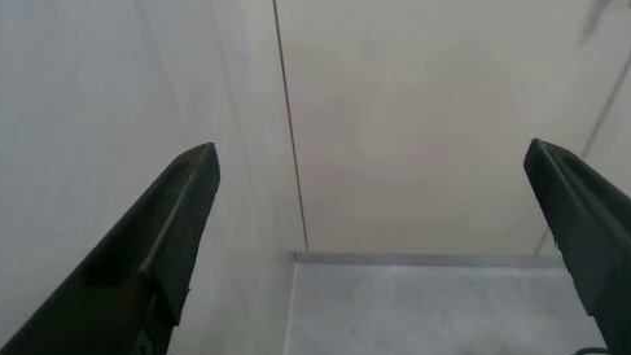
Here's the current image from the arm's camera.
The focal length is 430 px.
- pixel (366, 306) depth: 745 mm.
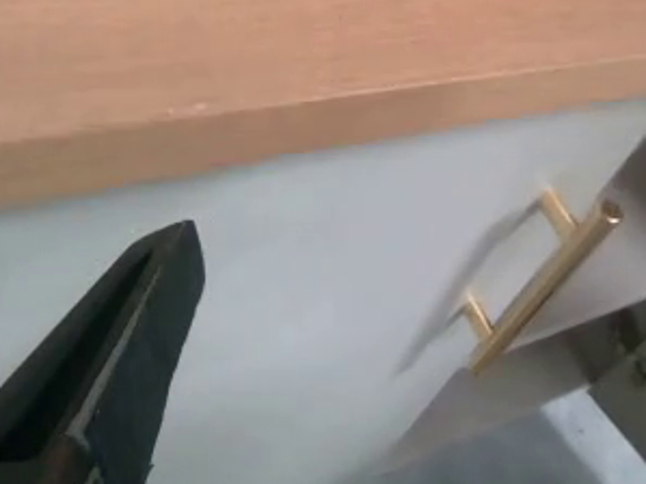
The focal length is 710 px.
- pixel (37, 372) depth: 96 mm.
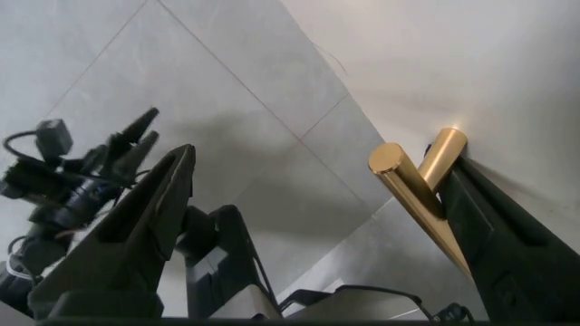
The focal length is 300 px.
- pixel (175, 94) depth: 507 mm.
